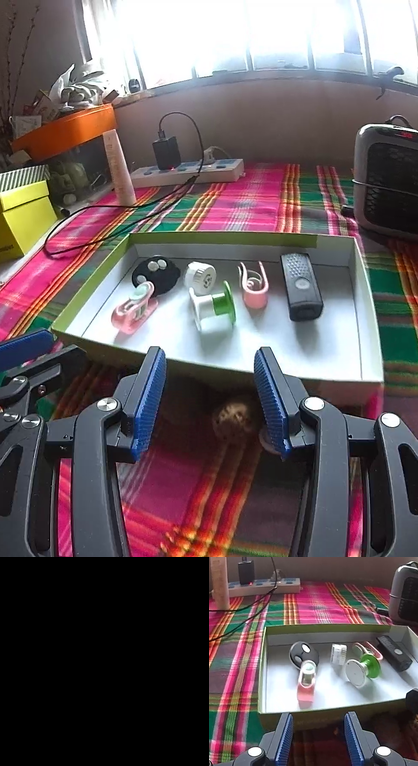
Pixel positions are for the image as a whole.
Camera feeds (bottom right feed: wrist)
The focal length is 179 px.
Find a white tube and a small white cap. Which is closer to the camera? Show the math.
White tube: at (220, 579), depth ~ 30.5 cm
Small white cap: at (337, 653), depth ~ 22.6 cm
Compare the depths: 22.6 < 30.5
Closer: small white cap
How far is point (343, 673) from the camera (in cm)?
23.4
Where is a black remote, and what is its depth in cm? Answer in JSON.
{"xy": [395, 653], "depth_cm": 24.0}
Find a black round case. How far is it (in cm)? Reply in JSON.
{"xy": [304, 653], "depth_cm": 22.4}
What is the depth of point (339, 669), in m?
0.239
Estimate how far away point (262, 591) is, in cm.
42.7
